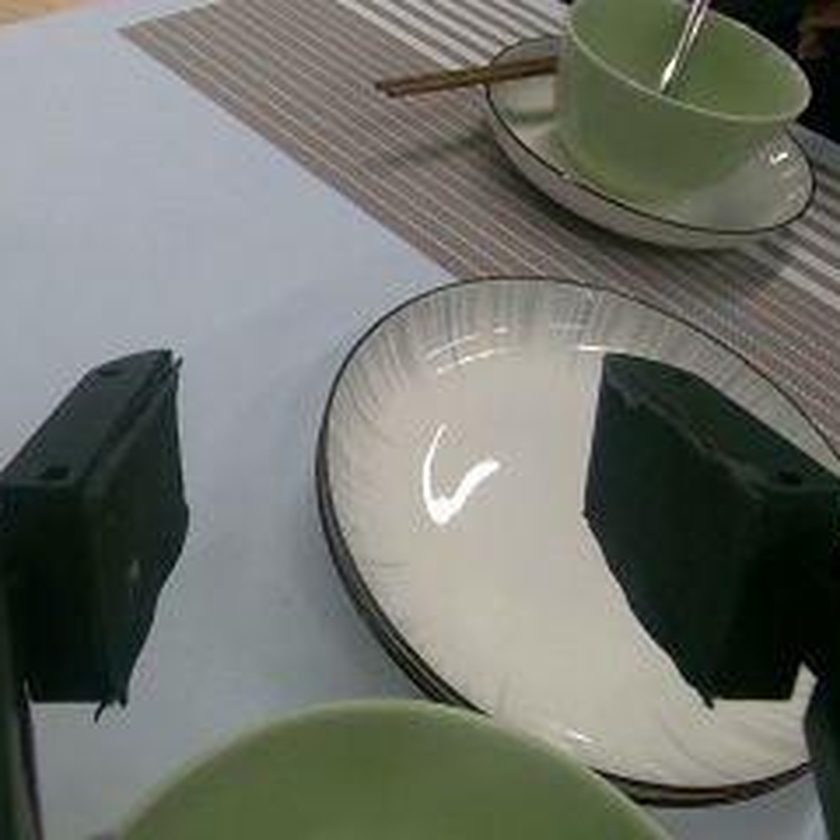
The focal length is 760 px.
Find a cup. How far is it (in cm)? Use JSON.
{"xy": [656, 145], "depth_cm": 35.3}
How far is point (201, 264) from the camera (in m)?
0.32
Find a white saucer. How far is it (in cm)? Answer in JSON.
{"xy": [722, 218], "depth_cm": 39.0}
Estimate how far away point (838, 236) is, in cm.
42.0
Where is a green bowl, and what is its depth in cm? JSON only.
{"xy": [369, 768], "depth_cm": 15.1}
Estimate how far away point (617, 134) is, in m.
0.36
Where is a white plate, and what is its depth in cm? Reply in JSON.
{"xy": [456, 442], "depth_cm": 26.9}
